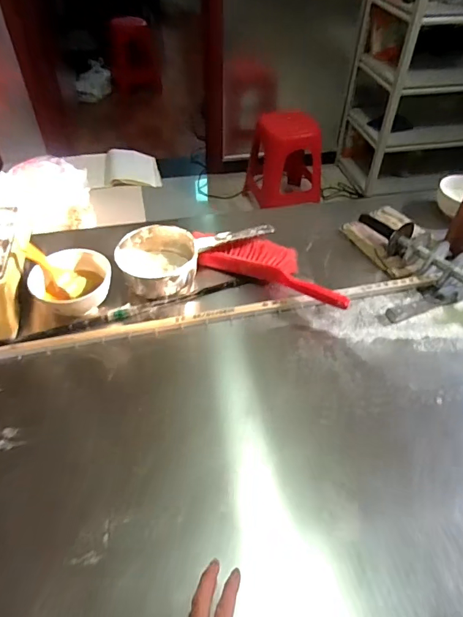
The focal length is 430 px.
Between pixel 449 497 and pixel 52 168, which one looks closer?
pixel 449 497

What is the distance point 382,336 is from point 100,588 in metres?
0.636

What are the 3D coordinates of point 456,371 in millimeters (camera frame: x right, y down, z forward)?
(416, 116, 787)

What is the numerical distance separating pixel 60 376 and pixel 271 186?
2.000 m

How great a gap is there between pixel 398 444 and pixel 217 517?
0.310 metres

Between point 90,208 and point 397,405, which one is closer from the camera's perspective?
point 397,405

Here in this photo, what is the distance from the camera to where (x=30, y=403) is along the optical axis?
74.0 centimetres

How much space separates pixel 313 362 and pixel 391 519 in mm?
284

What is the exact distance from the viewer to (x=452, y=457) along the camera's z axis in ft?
2.221

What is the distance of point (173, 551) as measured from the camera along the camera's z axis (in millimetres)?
579

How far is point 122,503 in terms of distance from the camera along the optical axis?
0.623 m

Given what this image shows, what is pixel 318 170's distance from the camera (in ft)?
7.918

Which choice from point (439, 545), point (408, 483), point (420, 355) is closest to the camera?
point (439, 545)

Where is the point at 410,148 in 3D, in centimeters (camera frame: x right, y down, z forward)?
(103.4, -92.5, 245.9)

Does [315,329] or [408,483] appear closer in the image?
[408,483]

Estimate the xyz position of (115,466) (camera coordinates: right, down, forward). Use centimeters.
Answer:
(-17.9, 24.5, 65.8)

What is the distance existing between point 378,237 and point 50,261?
76.8 cm

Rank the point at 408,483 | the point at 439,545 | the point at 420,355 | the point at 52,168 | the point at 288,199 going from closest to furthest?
the point at 439,545, the point at 408,483, the point at 420,355, the point at 52,168, the point at 288,199

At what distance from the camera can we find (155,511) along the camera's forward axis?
2.019 feet

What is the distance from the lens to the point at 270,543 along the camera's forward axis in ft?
1.967

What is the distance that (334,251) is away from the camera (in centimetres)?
101.1

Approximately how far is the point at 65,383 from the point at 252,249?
0.472 m

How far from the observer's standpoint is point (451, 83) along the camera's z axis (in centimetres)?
212.6
